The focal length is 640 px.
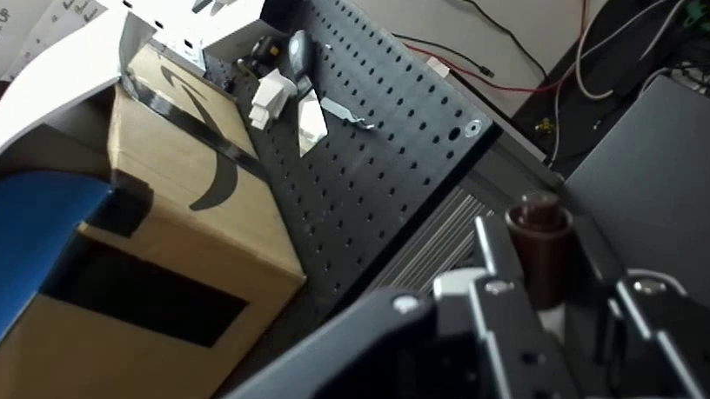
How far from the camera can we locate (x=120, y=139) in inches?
18.11

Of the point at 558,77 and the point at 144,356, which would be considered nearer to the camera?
the point at 144,356

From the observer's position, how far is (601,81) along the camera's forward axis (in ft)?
4.51

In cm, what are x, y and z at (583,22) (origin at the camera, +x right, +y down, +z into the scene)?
(51.2, -39.9, 138.6)

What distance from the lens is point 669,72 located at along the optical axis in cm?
124.4

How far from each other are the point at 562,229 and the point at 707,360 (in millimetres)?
68

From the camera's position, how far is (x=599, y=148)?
44.0 centimetres

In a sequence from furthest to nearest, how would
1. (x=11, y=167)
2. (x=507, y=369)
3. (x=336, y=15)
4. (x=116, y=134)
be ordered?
(x=336, y=15), (x=11, y=167), (x=116, y=134), (x=507, y=369)

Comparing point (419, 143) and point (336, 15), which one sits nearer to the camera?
point (419, 143)

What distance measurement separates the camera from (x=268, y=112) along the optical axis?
0.66 meters

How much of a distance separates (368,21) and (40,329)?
39.0cm

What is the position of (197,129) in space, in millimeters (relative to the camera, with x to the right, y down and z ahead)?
(-140, -64, 591)

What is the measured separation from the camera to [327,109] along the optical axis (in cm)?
59.5

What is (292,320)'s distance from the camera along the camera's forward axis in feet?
1.60

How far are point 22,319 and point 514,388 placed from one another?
1.332 feet

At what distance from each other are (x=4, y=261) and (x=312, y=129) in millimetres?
327

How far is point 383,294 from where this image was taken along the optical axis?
0.400 feet

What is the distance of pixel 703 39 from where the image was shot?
1227 millimetres

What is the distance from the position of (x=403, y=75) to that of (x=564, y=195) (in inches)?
6.71

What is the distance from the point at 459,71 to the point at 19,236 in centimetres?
93.9

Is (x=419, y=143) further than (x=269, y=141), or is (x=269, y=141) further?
(x=269, y=141)

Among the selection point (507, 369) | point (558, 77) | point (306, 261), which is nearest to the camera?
point (507, 369)

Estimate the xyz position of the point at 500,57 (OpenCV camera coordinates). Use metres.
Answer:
(0.319, -0.311, 1.368)
